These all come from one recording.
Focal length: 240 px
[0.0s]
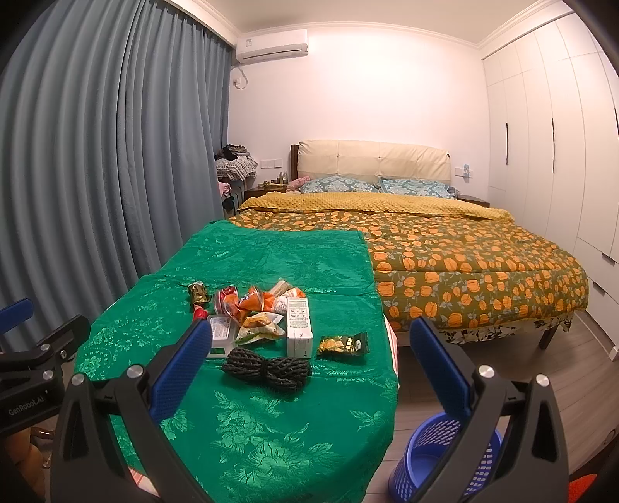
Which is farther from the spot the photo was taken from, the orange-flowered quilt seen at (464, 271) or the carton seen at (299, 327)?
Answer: The orange-flowered quilt is more distant.
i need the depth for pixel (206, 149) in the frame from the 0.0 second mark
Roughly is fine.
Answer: Its depth is about 1893mm.
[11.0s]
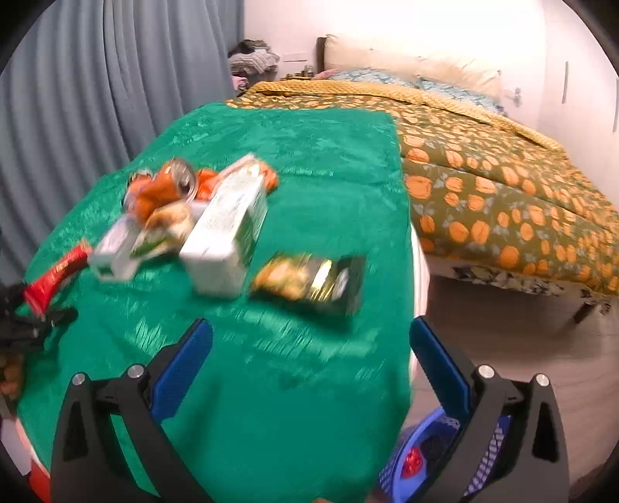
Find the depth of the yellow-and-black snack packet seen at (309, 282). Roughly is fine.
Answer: Looks like 164mm.
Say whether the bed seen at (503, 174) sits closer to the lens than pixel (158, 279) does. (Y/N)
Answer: N
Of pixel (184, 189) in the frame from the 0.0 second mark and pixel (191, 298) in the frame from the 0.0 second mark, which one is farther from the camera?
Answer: Pixel (184, 189) in the frame from the 0.0 second mark, it's more distant.
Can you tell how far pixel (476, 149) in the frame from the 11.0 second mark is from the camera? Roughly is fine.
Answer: It's roughly 421mm from the lens.
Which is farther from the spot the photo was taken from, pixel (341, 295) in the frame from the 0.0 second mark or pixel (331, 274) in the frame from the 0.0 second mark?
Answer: I think pixel (331, 274) in the frame from the 0.0 second mark.
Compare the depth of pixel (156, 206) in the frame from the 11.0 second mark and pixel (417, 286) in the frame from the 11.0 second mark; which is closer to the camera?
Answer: Should be pixel (417, 286) in the frame from the 11.0 second mark.
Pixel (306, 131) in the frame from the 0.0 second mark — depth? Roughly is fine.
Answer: Close to 2388mm.
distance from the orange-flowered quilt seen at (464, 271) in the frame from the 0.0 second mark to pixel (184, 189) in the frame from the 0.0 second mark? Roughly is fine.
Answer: Roughly 1947mm.
